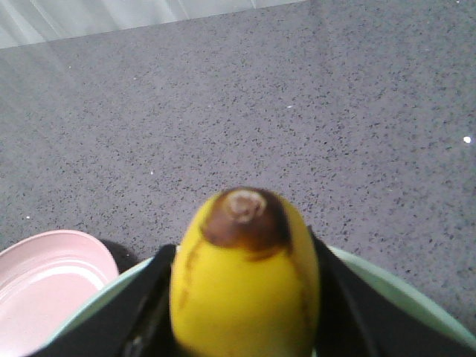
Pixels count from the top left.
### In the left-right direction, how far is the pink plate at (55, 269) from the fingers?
left by 15.7 cm

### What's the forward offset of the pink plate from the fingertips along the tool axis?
approx. 16.4 cm

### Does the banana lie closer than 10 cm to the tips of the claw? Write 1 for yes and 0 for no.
1

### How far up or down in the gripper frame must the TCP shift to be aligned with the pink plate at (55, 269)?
down by 11.7 cm

